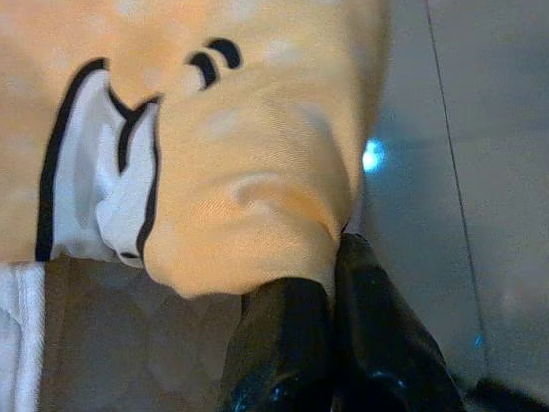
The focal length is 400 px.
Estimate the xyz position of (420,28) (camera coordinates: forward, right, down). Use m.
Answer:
(0.708, 0.259, -0.316)

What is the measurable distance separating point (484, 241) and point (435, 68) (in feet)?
1.002

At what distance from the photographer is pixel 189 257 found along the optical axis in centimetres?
8.2

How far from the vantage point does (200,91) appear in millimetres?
118

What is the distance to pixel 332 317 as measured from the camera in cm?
6.7

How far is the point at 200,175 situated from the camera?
9.0cm

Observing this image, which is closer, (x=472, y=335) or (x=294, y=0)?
(x=294, y=0)

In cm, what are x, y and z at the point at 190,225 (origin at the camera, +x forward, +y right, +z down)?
(8.5, -1.7, 0.4)

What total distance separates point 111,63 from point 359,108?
0.108 metres

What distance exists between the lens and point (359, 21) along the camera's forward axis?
0.397ft

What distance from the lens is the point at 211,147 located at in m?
0.096

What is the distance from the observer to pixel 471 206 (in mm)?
610

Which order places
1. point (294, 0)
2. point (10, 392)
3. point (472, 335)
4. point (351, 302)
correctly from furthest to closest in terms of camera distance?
point (472, 335) → point (10, 392) → point (294, 0) → point (351, 302)

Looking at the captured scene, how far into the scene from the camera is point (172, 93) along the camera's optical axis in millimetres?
127

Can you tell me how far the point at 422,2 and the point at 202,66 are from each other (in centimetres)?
73.9

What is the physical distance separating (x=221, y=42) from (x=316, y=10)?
0.030 m

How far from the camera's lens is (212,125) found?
0.336 ft

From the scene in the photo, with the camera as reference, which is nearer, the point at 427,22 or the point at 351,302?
the point at 351,302

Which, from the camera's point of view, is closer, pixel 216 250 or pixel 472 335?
pixel 216 250

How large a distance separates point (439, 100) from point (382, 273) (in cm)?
67.5

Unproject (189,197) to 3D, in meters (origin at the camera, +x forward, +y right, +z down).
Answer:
(0.088, -0.018, -0.002)

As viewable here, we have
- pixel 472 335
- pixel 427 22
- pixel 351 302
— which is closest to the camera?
pixel 351 302

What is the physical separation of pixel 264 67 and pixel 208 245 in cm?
5.8
